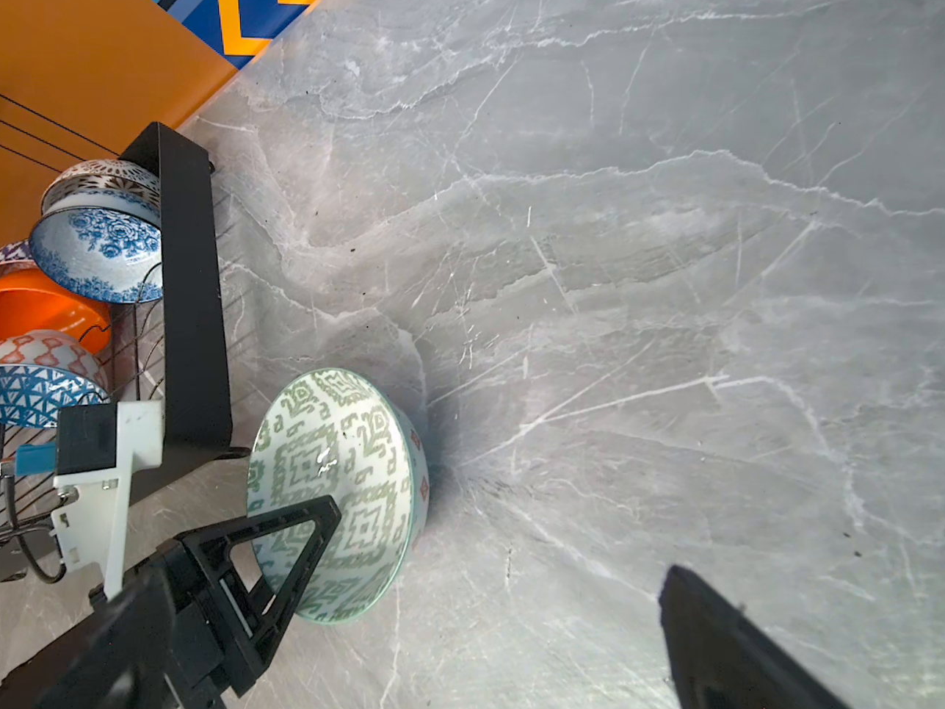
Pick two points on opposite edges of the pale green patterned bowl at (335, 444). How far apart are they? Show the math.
Real span: about 11.7 cm
Opposite edges: (290, 384), (388, 587)
Span in the image = sqrt((388 - 290)^2 + (587 - 384)^2) = 225 px
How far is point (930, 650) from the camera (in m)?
0.17
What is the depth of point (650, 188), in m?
0.26
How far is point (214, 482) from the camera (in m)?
0.39
